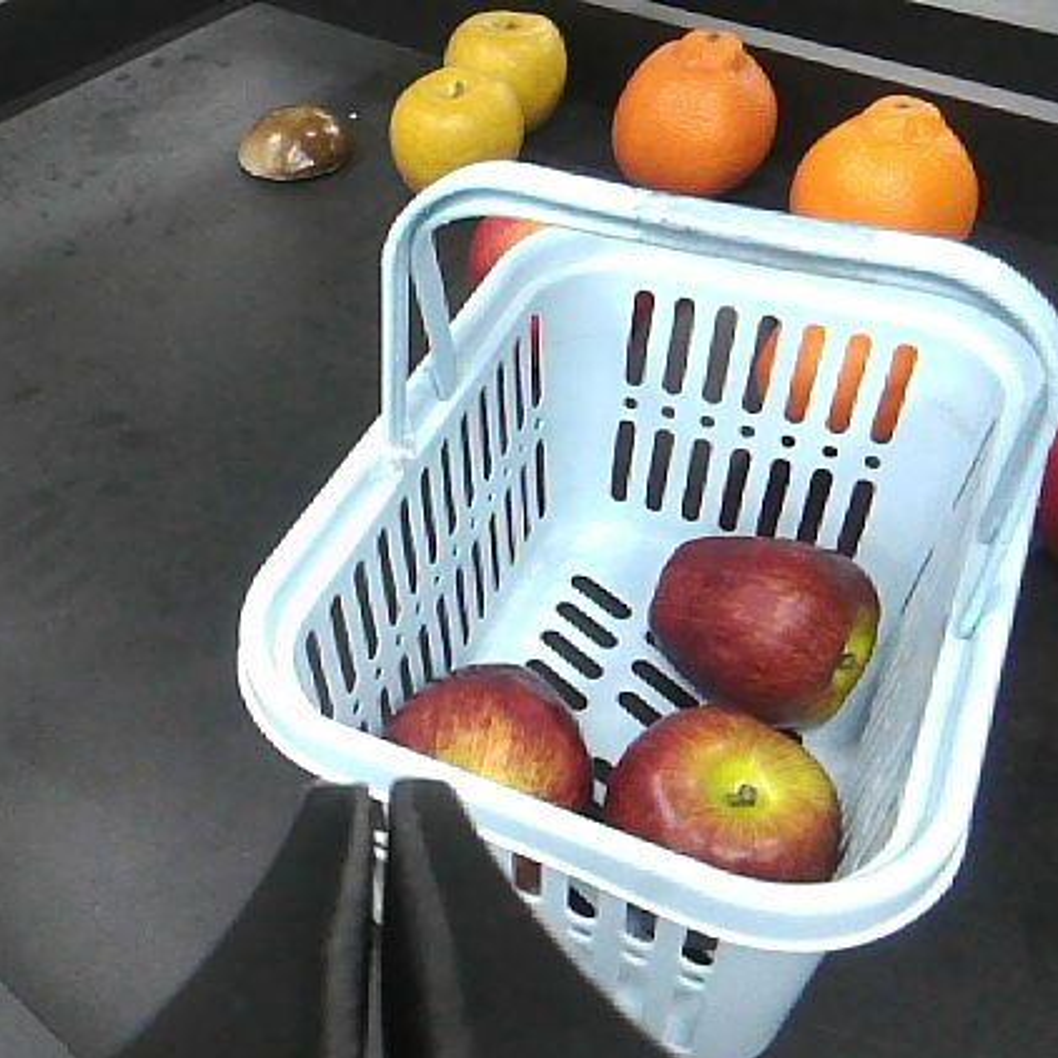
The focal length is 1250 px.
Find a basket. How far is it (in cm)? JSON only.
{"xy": [327, 540], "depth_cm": 38.5}
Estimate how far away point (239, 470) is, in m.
0.627
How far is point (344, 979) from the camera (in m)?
0.083
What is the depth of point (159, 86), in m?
0.931
